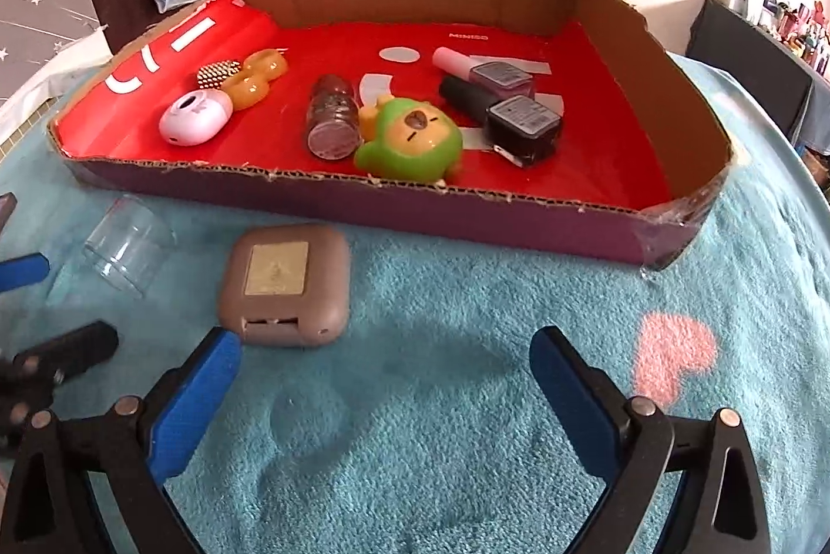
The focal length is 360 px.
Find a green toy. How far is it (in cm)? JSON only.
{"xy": [413, 142], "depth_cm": 14.1}
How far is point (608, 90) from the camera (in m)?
0.181
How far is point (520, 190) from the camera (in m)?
0.161
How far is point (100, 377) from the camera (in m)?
0.115
